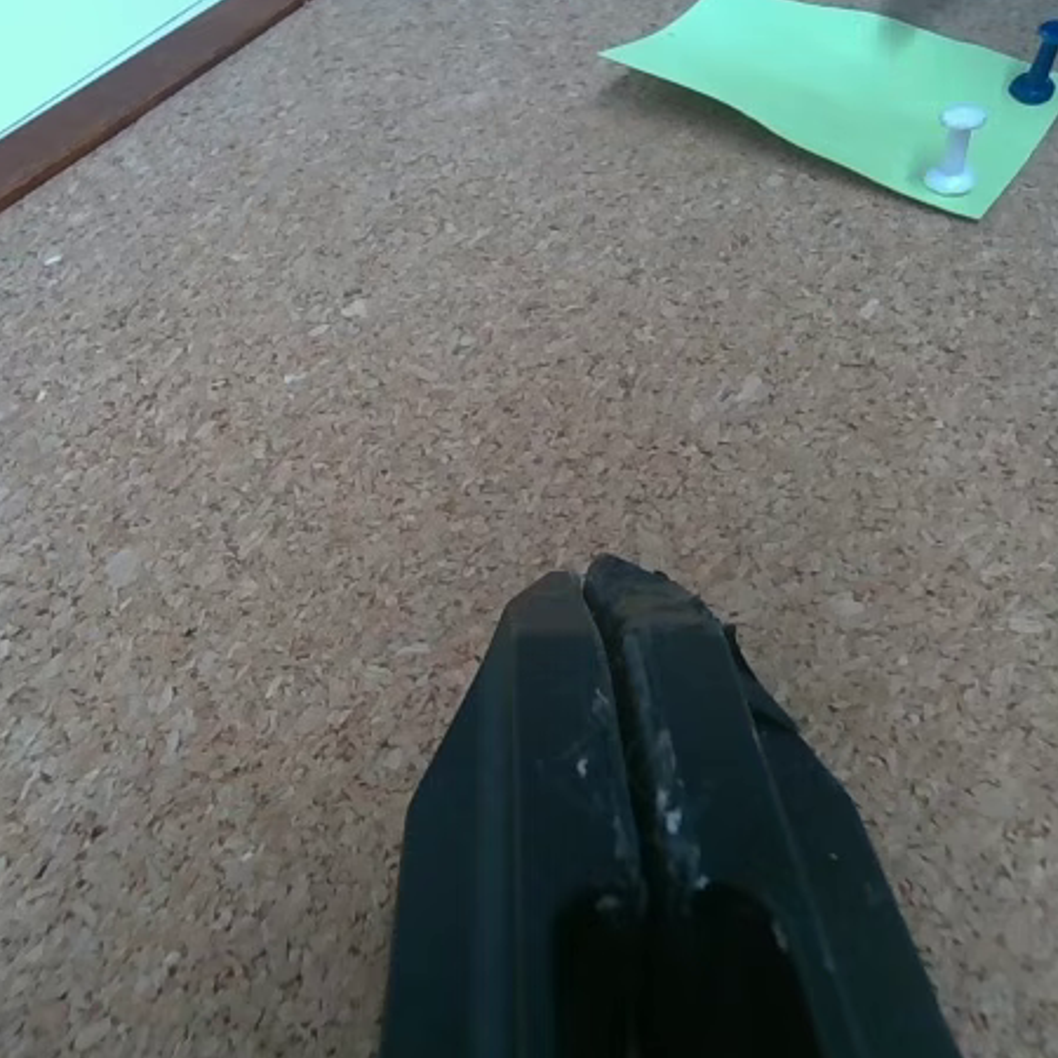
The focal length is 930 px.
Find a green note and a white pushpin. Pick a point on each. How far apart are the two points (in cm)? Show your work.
Green note: at (854, 85), depth ≈ 17.3 cm
White pushpin: at (953, 179), depth ≈ 15.0 cm
Difference across the image ≈ 2.8 cm
Depth difference = 17.3 - 15.0 = 2.3 cm
Distance = sqrt(difference across the image^2 + depth difference^2) = sqrt(2.8^2 + 2.3^2) = 3.6 cm
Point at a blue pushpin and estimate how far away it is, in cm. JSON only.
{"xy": [1033, 85], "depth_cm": 16.5}
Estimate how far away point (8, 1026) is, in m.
0.085
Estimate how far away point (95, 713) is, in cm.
10.4
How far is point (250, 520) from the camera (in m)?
0.120
